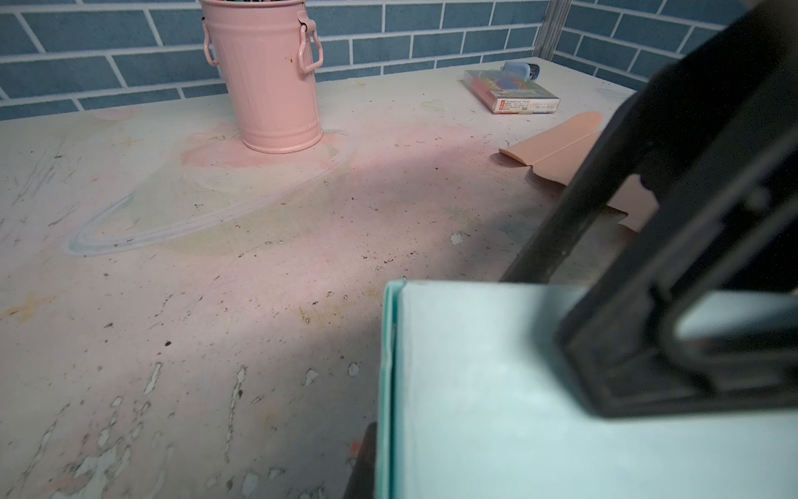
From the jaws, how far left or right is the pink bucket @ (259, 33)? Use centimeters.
Left by 10.7 cm
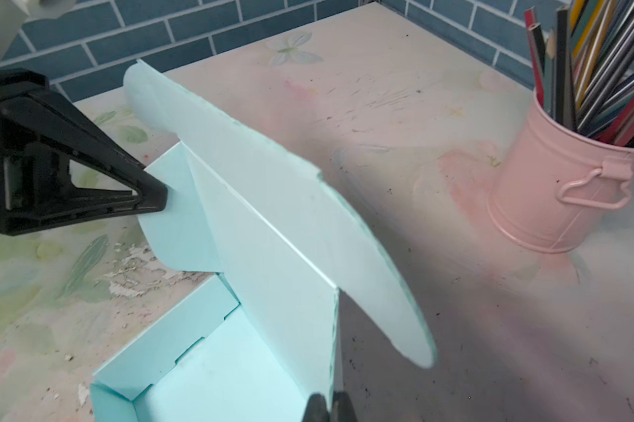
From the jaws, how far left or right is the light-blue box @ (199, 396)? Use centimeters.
Left by 9.0 cm
